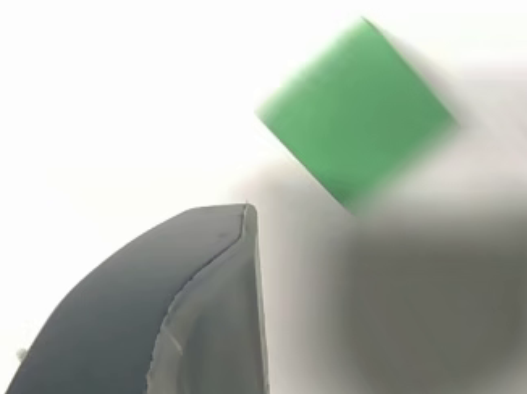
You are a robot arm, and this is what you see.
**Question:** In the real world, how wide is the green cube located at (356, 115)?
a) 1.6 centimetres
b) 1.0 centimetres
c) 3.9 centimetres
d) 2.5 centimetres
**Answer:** c

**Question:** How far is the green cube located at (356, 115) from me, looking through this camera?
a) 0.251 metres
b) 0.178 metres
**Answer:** b

